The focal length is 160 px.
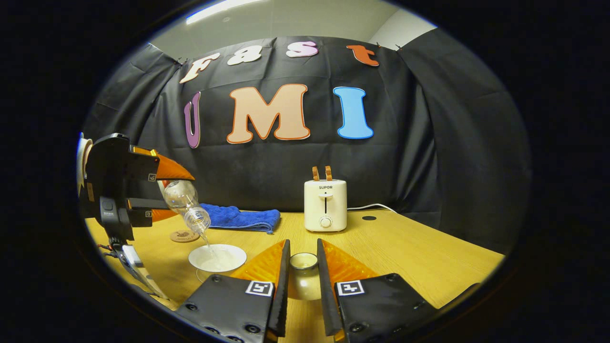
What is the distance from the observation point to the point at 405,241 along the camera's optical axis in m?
0.30

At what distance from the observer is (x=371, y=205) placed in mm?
666

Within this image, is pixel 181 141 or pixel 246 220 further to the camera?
pixel 181 141

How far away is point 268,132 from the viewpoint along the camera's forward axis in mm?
645

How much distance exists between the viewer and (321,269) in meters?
0.09

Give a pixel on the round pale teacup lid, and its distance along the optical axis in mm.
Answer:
[303,274], 98 mm

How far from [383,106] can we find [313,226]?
0.69m

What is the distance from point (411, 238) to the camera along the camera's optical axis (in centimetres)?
30.9

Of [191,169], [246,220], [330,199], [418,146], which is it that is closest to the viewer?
[330,199]

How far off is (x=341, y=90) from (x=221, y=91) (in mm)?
621

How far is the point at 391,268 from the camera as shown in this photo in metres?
0.20

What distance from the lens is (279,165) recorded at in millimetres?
667

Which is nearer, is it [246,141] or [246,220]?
[246,220]

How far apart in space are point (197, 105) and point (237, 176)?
0.45m

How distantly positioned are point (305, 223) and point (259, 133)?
0.47 meters

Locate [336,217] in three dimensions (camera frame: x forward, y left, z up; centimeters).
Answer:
(42.5, -8.9, -14.0)

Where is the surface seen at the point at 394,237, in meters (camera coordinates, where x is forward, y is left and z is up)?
(0.342, -0.246, -0.194)

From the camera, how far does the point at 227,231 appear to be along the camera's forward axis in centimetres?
40.9
